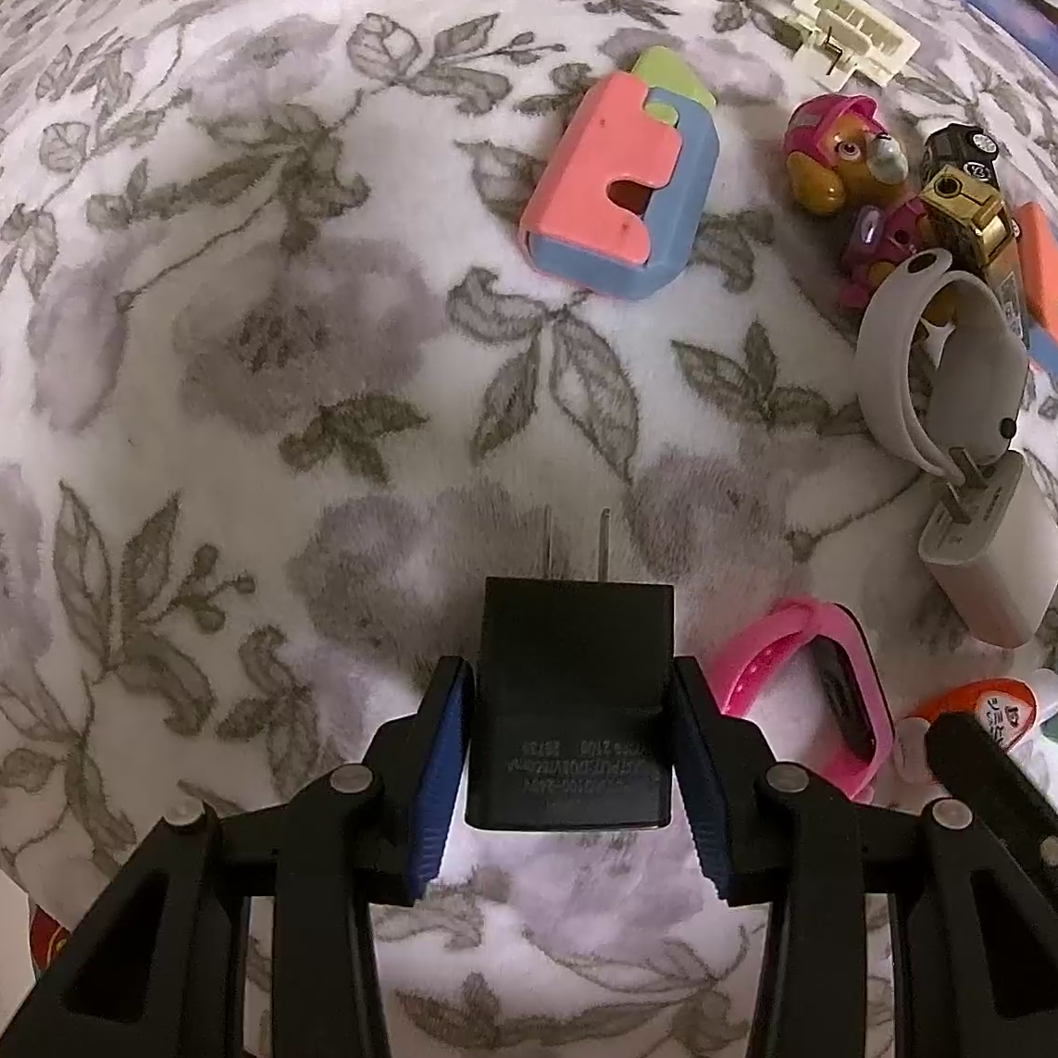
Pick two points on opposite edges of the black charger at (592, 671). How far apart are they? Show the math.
True size: about 3.6 cm
Opposite edges: (478, 670), (669, 673)
Size in the image = sqrt((669 - 478)^2 + (673 - 670)^2) = 191 px
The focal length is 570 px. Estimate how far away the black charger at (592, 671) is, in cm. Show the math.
Distance from the camera = focal length * true size / size in the image = 570 * 3.6 / 191 = 10.7 cm
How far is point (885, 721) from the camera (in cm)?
12.1
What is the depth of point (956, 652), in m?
0.145
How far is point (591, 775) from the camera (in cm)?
10.0
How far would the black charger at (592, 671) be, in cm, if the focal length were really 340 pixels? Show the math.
Distance from the camera = focal length * true size / size in the image = 340 * 3.6 / 191 = 6.4 cm
